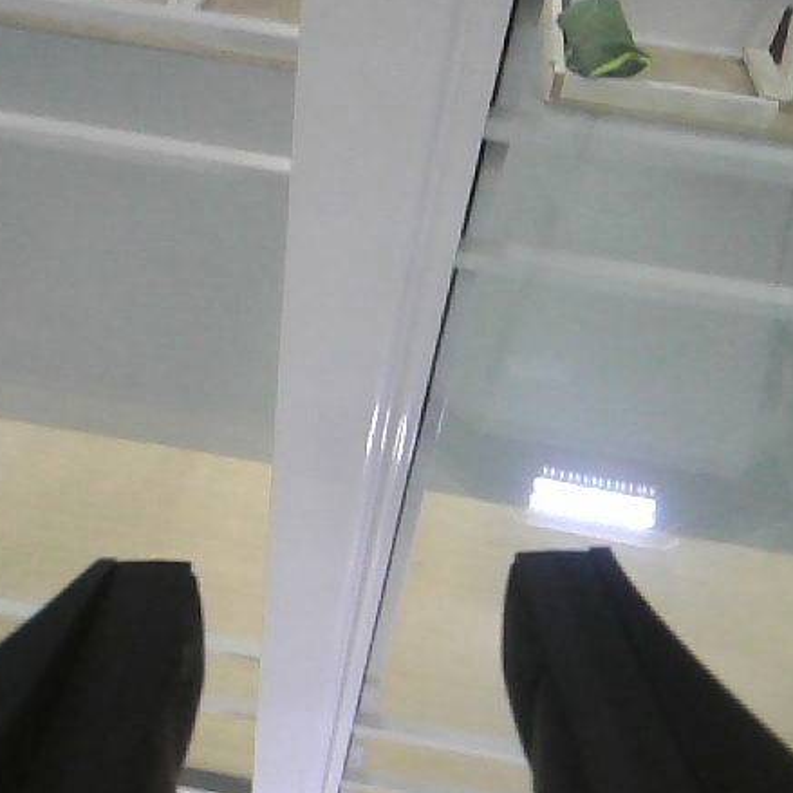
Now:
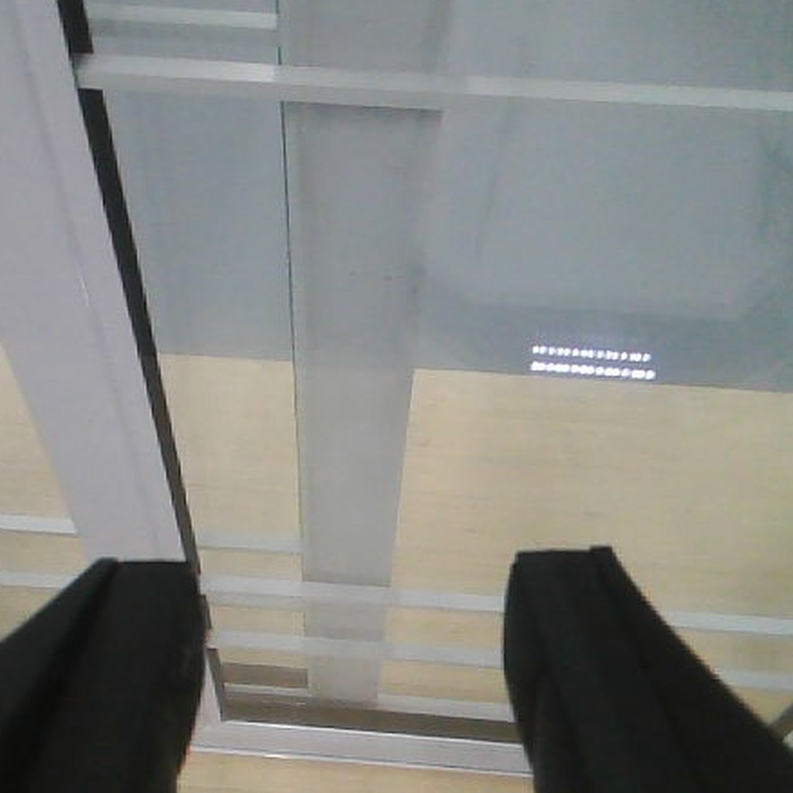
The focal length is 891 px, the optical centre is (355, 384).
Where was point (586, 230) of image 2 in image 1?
[596, 377]
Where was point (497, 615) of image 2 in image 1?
[476, 750]
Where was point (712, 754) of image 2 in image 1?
on the gripper
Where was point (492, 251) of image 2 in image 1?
[504, 388]
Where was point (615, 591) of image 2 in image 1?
on the gripper
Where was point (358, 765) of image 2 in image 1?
out of view
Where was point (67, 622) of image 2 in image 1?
on the gripper
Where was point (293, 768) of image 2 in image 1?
out of view
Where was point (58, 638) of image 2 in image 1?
on the gripper
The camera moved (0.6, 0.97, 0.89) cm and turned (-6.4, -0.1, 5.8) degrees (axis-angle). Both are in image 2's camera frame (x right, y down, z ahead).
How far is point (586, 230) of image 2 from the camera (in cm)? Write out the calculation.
In image 1: (596, 377)
Lens distortion: small
With the camera's turn undone = (596, 377) rotated by (6.4, 0.1, -5.8) degrees = (593, 252)
Shift in y = 252 − 230 = 22 px
Pixels from centre = 252 − 384 = -132 px
Depth = (focal length × move down − pixels from centre × move ahead) ÷ shift = (891 × 0.97 − (-132) × 0.89) ÷ 22 = (864.27 − (-117.48)) ÷ 22 = 981.75 ÷ 22 = 44.6 cm
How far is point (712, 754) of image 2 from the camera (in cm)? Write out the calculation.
In image 1: it moves with the camera, so can't triangulate
Estimated depth ≈ 8.0 cm
